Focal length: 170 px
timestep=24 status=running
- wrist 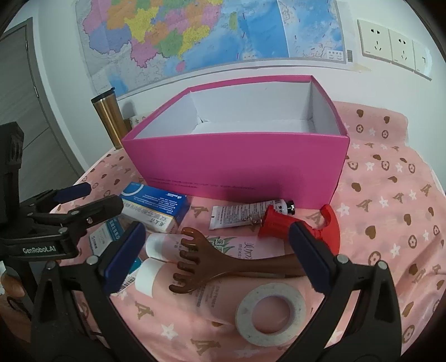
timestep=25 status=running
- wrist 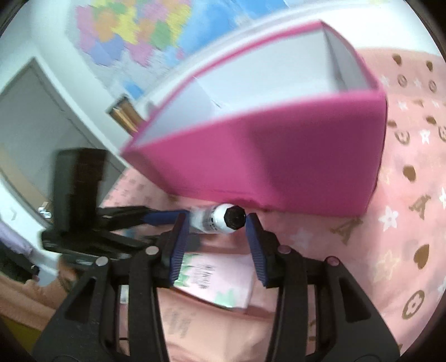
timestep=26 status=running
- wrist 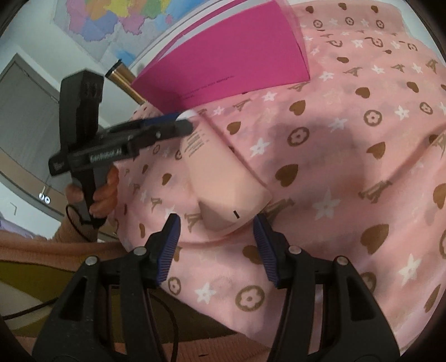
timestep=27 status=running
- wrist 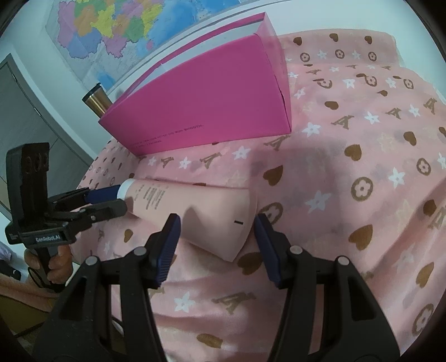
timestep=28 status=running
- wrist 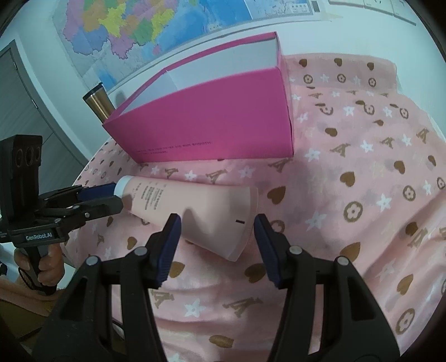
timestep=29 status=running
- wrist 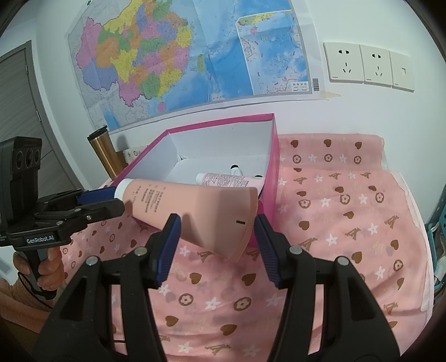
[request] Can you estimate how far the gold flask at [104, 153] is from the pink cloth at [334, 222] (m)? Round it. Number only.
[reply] 0.66
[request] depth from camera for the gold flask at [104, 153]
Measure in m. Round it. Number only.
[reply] 0.50
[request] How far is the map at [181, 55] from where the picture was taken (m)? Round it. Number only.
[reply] 0.34
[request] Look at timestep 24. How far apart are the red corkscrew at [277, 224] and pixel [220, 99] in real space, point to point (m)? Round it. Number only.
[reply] 0.32
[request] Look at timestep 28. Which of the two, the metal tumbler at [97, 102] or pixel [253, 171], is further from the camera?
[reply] metal tumbler at [97, 102]
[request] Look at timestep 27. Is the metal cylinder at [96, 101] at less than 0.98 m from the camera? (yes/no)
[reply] Yes.
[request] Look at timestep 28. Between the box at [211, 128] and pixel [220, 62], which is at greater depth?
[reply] pixel [220, 62]
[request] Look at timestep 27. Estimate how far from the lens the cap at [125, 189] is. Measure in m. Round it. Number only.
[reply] 0.18
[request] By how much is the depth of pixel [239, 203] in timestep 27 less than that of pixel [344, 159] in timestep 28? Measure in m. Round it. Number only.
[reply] 0.02
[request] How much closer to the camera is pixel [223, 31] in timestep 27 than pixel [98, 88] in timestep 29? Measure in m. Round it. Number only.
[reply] 0.25
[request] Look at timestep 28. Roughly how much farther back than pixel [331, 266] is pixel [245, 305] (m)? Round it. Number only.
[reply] 0.04
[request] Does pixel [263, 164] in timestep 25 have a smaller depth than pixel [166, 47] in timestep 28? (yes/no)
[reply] Yes.
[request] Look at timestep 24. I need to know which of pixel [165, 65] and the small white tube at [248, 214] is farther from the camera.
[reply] pixel [165, 65]
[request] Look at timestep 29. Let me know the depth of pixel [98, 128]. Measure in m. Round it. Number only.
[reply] 0.66
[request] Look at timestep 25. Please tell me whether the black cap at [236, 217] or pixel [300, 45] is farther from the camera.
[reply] pixel [300, 45]
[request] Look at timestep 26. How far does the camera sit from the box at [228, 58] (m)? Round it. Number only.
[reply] 0.17
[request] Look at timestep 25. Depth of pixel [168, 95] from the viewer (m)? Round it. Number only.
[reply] 0.48
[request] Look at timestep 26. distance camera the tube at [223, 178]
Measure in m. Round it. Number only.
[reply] 0.14
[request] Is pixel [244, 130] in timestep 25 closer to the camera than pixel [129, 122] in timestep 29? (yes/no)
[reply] Yes.
